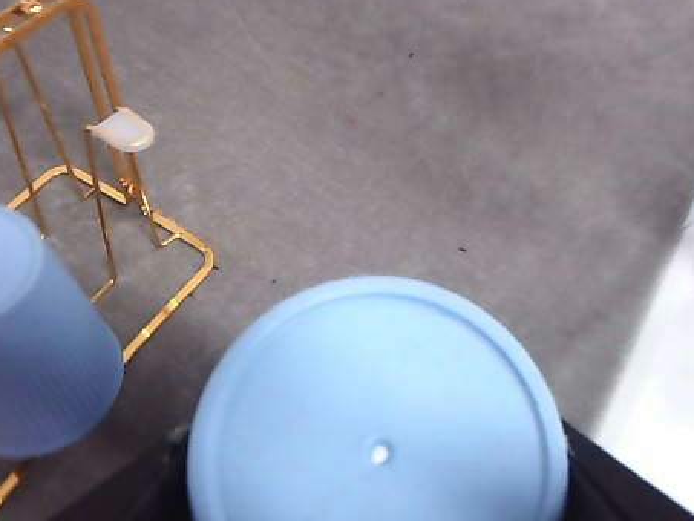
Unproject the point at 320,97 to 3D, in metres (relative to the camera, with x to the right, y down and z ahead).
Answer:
(-0.020, -0.126, 0.541)

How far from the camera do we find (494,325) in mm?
112

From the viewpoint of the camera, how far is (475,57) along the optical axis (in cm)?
58.1

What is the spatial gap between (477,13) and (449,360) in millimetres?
561

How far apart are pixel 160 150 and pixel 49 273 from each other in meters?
0.232

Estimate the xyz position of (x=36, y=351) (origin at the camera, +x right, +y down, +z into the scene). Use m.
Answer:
(-0.127, 0.037, 0.288)

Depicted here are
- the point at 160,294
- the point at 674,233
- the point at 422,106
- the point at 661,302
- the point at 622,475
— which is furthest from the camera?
the point at 422,106

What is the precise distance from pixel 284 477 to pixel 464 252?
1.280 ft

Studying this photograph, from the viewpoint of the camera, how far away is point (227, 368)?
106mm

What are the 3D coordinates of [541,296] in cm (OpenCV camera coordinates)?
(13.1, 2.4, 46.4)

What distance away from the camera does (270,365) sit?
0.106 m

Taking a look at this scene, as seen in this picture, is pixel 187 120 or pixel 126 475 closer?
pixel 126 475

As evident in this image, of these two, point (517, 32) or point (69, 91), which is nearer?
point (69, 91)

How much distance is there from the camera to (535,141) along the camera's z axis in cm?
53.8

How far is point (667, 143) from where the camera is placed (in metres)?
0.550

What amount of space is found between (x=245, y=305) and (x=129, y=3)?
292 millimetres

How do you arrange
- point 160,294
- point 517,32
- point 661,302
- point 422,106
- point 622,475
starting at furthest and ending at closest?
point 517,32
point 422,106
point 661,302
point 160,294
point 622,475

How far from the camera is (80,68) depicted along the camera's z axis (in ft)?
1.746

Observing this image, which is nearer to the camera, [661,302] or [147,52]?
[661,302]

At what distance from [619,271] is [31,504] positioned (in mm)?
391

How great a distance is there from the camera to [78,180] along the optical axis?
479mm

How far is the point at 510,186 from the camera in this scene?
0.512 m

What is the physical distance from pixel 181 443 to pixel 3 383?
0.697ft
